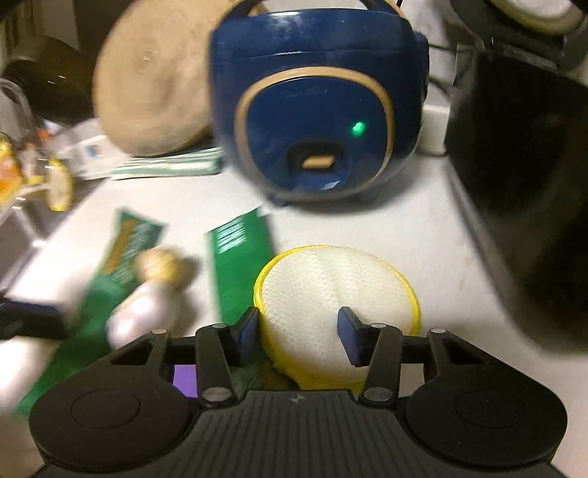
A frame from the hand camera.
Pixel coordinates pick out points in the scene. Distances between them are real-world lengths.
What is the distance between point (393, 23) and point (450, 273), measured point to point? No need to be exact. About 20 centimeters.
Depth check: is point (161, 288) in front of point (431, 206) from the camera's point of view? Yes.
How far back from the lens is point (402, 266)? No need to be exact. About 21 centimeters.
Tell me the distance between the camera and point (485, 198). No need to be exact. About 17 centimeters.
What's the distance to point (393, 23) from the camera position? No need to be exact. About 14 centimeters.
For this image, determine the depth of point (450, 273). No need to be exact. About 20 centimeters.
